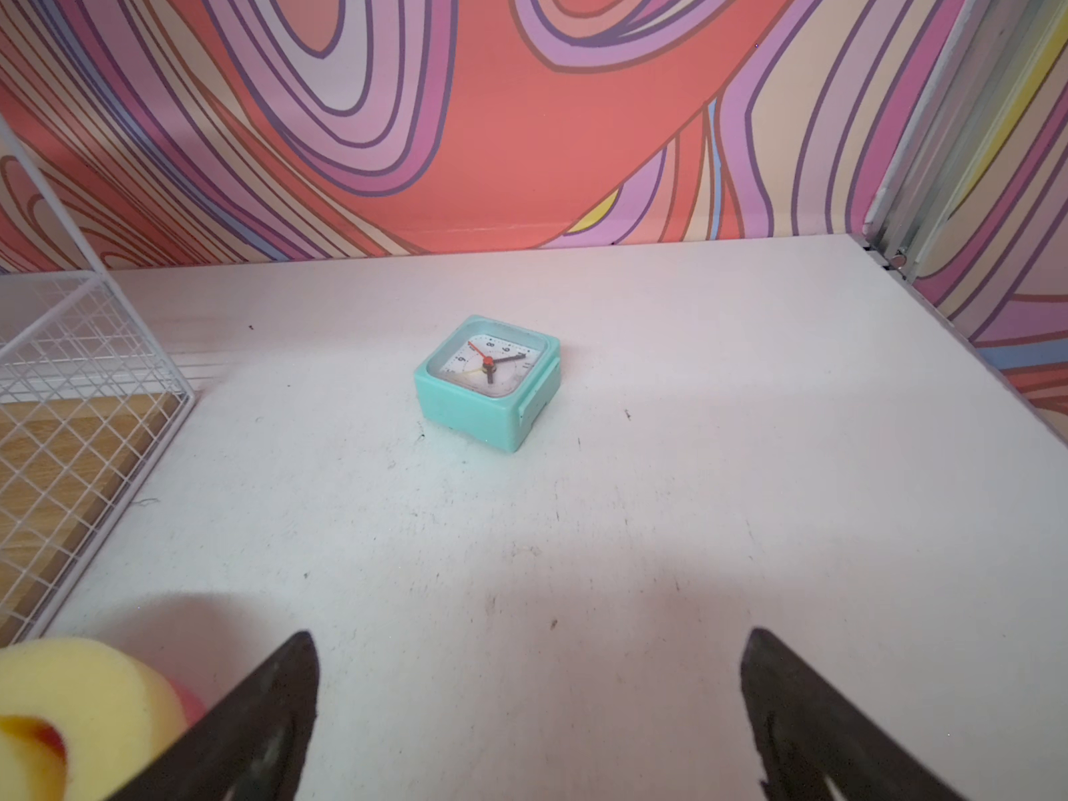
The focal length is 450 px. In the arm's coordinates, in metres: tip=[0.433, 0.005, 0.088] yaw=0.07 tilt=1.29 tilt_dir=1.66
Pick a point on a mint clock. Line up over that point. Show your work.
Mint clock: at (488, 379)
Spot straight below the gripper: (533, 748)
Gap right in the image ≈ -0.017 m
Gap up in the image ≈ 0.135 m
Image right, in the arm's axes = (cos(yaw), sin(yaw)) = (cos(0.07), sin(0.07)) = (0.998, 0.070)
Image up, in the arm's axes = (-sin(yaw), cos(yaw)) = (-0.070, 0.998)
Move = gap right * image right + gap up * image up = -0.017 * (0.998, 0.070) + 0.135 * (-0.070, 0.998) = (-0.026, 0.134) m
New position = tip + move = (0.433, 0.005) + (-0.026, 0.134) = (0.407, 0.139) m
Length of the move = sqrt((-0.026)^2 + 0.134^2) = 0.136 m
Already lined up (within 0.02 m)? 0.136 >= 0.02, so no
